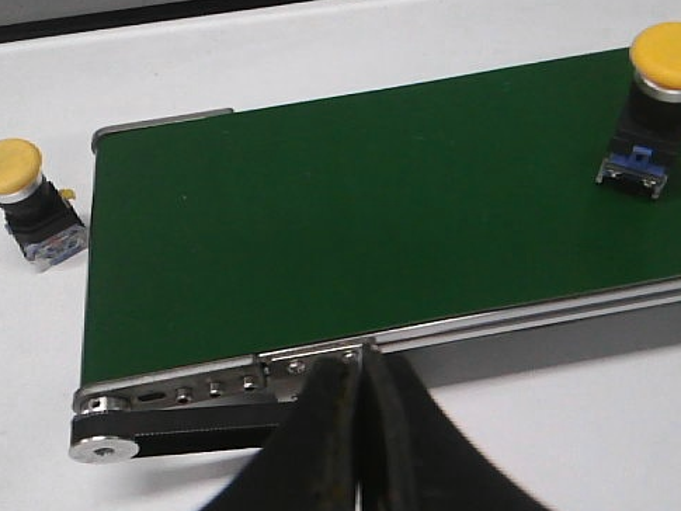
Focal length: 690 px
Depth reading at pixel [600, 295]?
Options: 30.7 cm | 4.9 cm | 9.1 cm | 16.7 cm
30.7 cm
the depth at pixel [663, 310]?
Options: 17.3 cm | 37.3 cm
37.3 cm
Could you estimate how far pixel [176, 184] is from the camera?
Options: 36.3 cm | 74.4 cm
36.3 cm
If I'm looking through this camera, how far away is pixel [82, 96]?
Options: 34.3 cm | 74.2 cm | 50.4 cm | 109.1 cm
50.4 cm
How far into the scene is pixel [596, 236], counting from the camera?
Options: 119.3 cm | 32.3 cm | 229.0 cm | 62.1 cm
32.3 cm
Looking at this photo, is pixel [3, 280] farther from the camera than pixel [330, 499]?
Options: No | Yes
Yes
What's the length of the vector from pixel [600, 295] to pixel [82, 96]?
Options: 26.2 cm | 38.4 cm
38.4 cm
